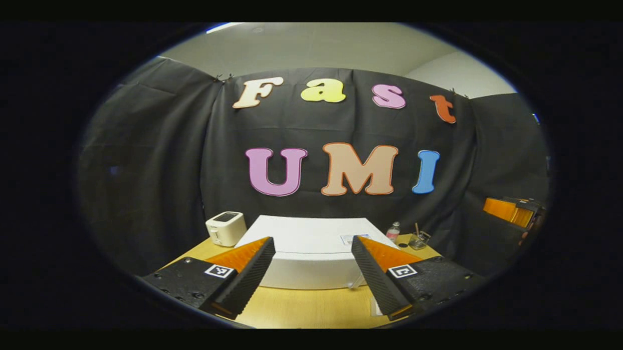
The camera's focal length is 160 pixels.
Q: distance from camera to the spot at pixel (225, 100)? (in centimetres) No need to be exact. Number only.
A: 64
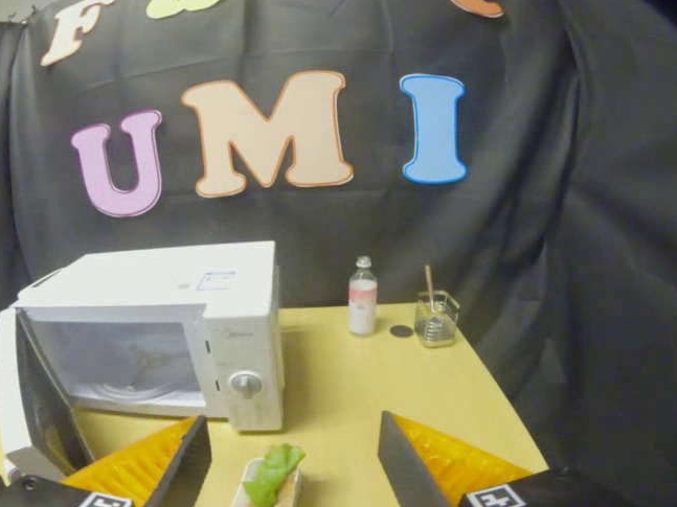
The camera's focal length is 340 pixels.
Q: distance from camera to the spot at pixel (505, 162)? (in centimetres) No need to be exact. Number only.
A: 73
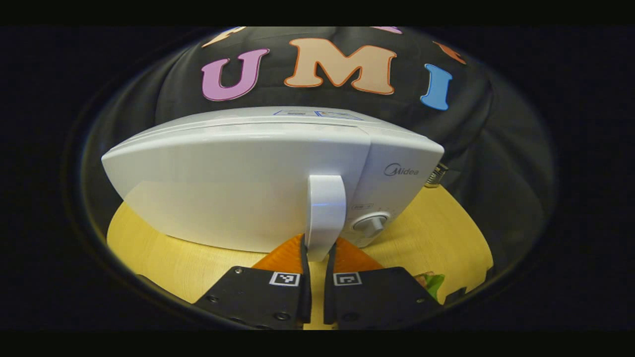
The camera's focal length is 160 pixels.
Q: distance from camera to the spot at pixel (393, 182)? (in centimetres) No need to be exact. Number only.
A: 13
